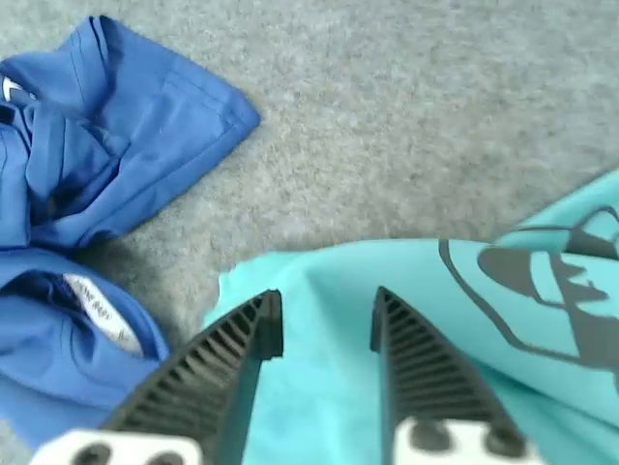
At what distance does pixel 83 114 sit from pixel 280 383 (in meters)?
0.18

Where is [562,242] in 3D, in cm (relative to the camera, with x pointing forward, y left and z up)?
(21.0, -12.2, -0.4)

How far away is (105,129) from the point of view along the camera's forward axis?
0.24m

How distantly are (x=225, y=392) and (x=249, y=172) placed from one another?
167 millimetres

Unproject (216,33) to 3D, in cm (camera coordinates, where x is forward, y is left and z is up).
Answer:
(27.1, 5.7, 12.4)

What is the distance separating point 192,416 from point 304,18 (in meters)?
0.25

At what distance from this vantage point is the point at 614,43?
0.25 metres

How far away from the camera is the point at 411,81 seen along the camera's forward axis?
25.1 centimetres

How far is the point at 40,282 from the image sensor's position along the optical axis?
7.82 inches

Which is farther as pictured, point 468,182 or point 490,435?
point 468,182

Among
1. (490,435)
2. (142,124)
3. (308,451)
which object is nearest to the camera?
(490,435)

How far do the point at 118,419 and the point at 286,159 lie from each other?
7.12 inches

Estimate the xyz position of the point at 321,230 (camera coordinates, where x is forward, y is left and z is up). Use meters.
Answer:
(0.230, -0.007, 0.002)

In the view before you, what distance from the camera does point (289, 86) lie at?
0.26 m

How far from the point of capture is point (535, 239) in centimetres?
21.3

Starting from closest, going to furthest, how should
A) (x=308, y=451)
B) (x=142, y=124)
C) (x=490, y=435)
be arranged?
(x=490, y=435) → (x=308, y=451) → (x=142, y=124)

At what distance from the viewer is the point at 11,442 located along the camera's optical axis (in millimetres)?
211

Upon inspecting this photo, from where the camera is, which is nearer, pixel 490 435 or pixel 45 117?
pixel 490 435

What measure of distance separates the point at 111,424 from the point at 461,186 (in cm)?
20.1

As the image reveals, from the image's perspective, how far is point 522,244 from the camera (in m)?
0.21

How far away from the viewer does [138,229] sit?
23.7 centimetres

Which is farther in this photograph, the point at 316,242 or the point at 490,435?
the point at 316,242

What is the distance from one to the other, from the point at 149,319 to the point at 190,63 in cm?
14.7
